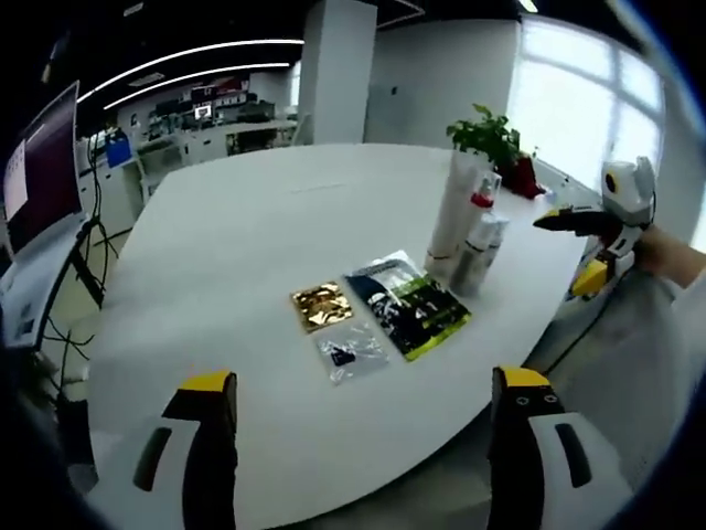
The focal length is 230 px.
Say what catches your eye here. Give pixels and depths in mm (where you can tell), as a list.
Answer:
- potted plant (485, 135): 781 mm
- small clear bag (351, 353)
- white desk (243, 254): 349 mm

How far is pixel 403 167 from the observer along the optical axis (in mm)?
859

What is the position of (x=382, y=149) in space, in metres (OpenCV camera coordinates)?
(0.127, -0.600, 1.117)

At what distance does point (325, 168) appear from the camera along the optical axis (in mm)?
745

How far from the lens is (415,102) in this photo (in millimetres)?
2562

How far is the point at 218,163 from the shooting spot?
0.786 metres

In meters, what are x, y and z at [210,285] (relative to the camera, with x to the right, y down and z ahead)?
(-0.214, 0.030, 0.289)

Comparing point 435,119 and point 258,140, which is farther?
point 258,140

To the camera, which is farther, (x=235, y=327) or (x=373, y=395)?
(x=235, y=327)

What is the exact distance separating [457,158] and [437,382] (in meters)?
0.254

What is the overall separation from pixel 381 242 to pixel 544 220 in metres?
0.279

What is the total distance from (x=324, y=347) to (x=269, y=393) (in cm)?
7.9

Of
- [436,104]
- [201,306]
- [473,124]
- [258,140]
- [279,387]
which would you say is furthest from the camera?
[258,140]

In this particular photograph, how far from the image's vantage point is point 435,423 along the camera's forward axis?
7.03 inches

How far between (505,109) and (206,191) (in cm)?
271.3

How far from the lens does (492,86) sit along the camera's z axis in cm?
167.3

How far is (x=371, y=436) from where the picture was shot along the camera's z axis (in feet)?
0.552

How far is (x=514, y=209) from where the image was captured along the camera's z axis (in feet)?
2.242
